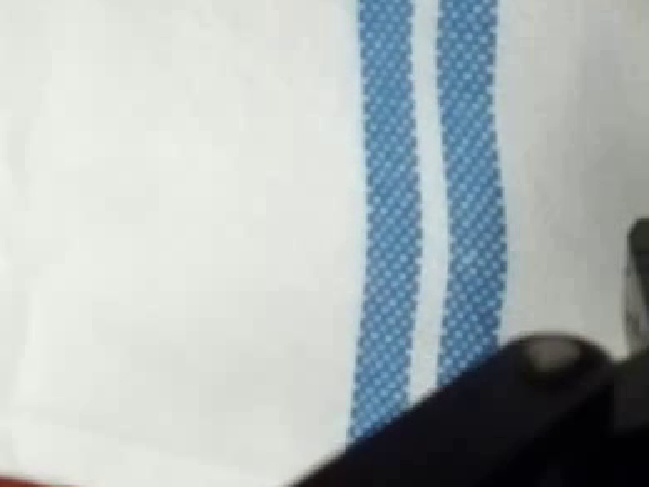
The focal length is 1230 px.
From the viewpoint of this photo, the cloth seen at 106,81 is 219 millimetres away.
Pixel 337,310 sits 217 millimetres from the camera.
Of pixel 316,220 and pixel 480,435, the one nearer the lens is pixel 480,435.
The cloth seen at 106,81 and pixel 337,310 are 56 millimetres apart.
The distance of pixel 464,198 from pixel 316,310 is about 36 millimetres.
